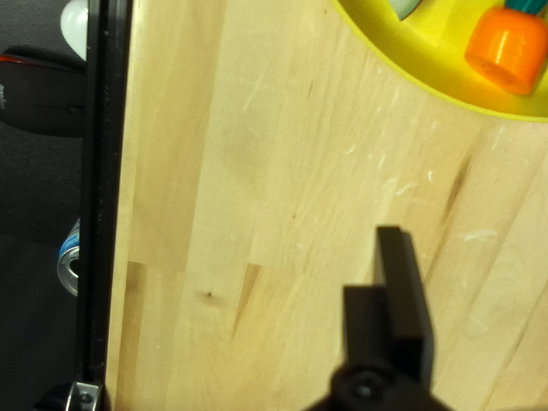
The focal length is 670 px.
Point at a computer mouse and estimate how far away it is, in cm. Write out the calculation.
Position in the image: (36, 94)
Opposite edges: (29, 131), (40, 60)
Size in pixels = sqrt((40 - 29)^2 + (131 - 60)^2) = 72 px
Real size ≈ 6.3 cm
Distance from the camera = focal length * real size / size in pixels = 670 * 6.3 / 72 = 58.6 cm
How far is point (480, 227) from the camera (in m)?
0.382
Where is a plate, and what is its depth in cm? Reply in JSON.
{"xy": [468, 98], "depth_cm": 31.3}
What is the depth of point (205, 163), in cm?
36.6
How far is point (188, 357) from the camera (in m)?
0.449
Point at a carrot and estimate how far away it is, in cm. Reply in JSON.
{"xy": [511, 50], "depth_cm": 28.8}
